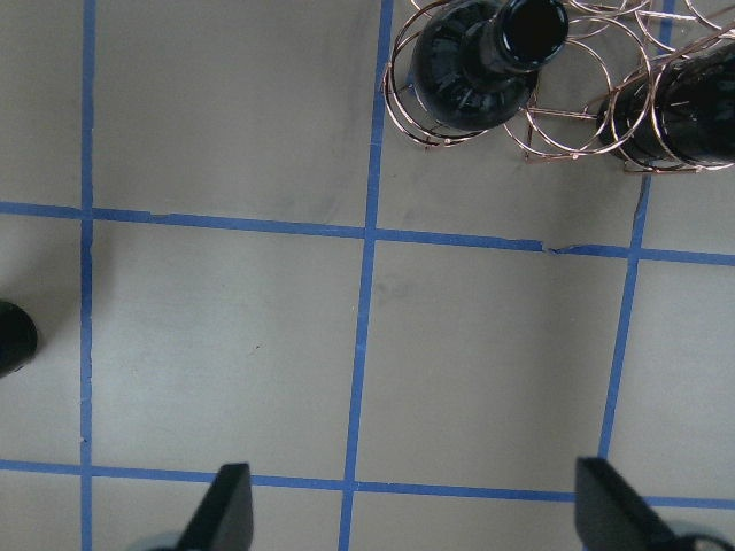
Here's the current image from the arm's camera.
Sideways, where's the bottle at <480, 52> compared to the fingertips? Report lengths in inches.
1.5 in right

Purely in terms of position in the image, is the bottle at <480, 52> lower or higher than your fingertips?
higher

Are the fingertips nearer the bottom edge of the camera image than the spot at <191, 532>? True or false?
false

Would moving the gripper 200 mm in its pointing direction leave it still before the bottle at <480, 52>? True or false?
false

